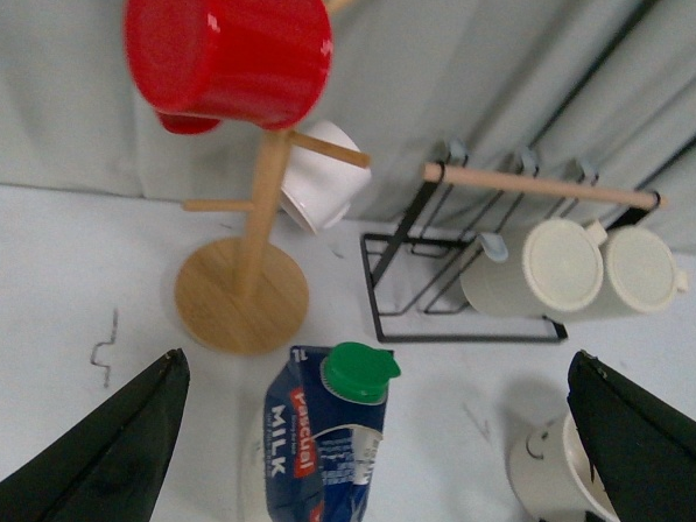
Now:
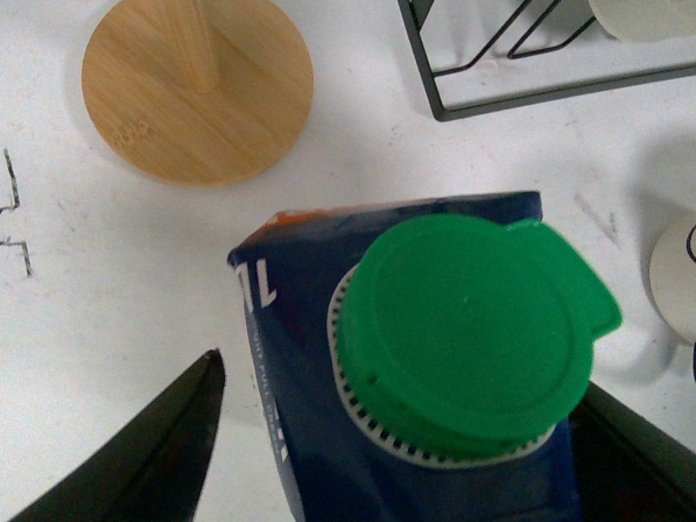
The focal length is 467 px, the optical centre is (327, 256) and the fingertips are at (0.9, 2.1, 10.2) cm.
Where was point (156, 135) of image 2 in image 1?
[210, 318]
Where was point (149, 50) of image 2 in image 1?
[218, 271]
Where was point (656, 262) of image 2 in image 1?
[513, 458]
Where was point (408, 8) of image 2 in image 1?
[369, 276]
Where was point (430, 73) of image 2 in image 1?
[377, 313]
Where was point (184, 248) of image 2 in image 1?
[210, 389]
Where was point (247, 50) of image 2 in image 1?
[274, 282]
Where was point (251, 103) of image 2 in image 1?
[270, 310]
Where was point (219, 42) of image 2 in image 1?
[260, 275]
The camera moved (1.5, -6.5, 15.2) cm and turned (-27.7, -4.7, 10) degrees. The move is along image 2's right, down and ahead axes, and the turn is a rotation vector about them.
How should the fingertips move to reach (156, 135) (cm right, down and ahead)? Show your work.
Same point in image 1: (210, 318)
Lens distortion: small
Without the rotation = (210, 318) rotated by (27.7, 4.7, -10) degrees = (239, 104)
Parallax in x = 239 − 156 = 83 px
Pixels from centre = 239 − 327 = -88 px
Depth = (focal length × move right − pixels from centre × move ahead) / parallax = (467 × 1.5 − (-88) × 15.2) / 83 = (700.5 − (-1337.6)) / 83 = 2038.1 / 83 = 24.6 cm
Right of the camera = (x − centre x) × depth / focal length = (156 − 327) × 24.6 / 467 = -9.0 cm
Down from the camera = (y − centre y) × depth / focal length = (135 − 256) × 24.6 / 467 = -6.4 cm
From the fingertips = (right, down, depth) − fingertips = (-9.0, -6.4, 24.6) − (0.9, 2.1, 10.2) = (-9.9, -8.5, 14.4) cm
Is that point where the fingertips would close? no
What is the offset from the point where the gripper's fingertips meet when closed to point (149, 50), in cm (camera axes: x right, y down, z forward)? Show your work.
Same point in image 1: (218, 271)
Lens distortion: small
Without the rotation = (218, 271) rotated by (27.7, 4.7, -10) degrees = (233, 51)
Parallax in x = 233 − 149 = 84 px
Pixels from centre = 233 − 327 = -94 px
Depth = (focal length × move right − pixels from centre × move ahead) / parallax = (467 × 1.5 − (-94) × 15.2) / 84 = (700.5 − (-1428.8)) / 84 = 2129.3 / 84 = 25.3 cm
Right of the camera ≈ -9.8 cm
Down from the camera ≈ -11.3 cm
From the fingertips = (right, down, depth) − fingertips = (-9.8, -11.3, 25.3) − (0.9, 2.1, 10.2) = (-10.7, -13.4, 15.1) cm
Is that point where the fingertips would close? no
